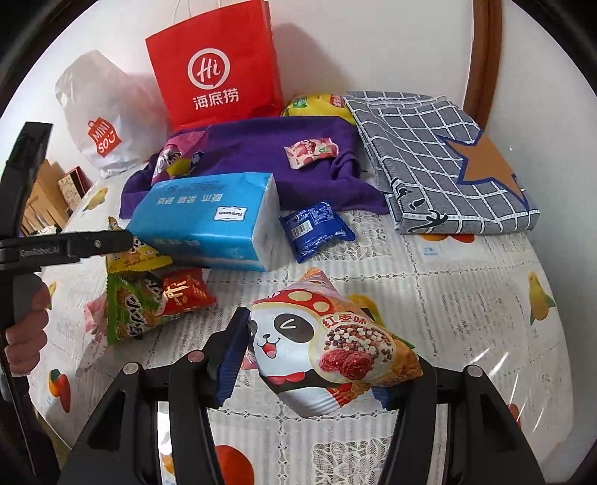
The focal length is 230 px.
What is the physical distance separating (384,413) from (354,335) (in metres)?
0.117

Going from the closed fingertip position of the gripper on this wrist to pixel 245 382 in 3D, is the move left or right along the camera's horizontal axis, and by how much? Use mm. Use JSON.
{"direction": "left", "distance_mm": 45}

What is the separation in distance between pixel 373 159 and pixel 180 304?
0.271 metres

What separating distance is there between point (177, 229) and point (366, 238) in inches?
7.13

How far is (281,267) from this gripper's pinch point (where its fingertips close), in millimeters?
93

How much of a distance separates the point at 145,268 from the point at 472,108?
2.281 feet

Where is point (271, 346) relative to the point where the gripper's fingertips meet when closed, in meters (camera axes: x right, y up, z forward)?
(-0.012, 0.003, -0.051)

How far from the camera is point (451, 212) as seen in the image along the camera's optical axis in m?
0.205

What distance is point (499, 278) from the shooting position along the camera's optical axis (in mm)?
186

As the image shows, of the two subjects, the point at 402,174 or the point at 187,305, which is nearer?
the point at 187,305

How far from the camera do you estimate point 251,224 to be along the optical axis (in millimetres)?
175

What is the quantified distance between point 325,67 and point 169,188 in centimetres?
41.4

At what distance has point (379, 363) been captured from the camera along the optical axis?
0.065 m

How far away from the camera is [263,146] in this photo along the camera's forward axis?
0.350 m

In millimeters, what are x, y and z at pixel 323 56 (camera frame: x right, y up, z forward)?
(43, 417, 352)

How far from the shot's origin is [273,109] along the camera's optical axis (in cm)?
35.5

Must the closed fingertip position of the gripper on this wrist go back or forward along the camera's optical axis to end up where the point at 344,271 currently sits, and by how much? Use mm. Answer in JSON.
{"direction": "forward", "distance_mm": 79}

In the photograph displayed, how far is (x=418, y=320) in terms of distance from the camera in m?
0.175

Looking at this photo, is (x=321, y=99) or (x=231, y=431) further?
(x=321, y=99)

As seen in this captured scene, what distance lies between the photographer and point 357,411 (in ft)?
0.446

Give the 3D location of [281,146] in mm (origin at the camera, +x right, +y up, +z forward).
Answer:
(-35, 173, 342)

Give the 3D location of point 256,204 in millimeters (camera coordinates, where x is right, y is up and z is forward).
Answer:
(-39, 41, 186)

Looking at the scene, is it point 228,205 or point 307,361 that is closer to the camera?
point 307,361

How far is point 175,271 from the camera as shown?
7.90 inches

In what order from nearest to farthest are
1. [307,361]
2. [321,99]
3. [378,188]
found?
1. [307,361]
2. [378,188]
3. [321,99]

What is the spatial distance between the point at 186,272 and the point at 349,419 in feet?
0.603

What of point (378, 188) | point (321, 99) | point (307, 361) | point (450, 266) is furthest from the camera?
point (321, 99)
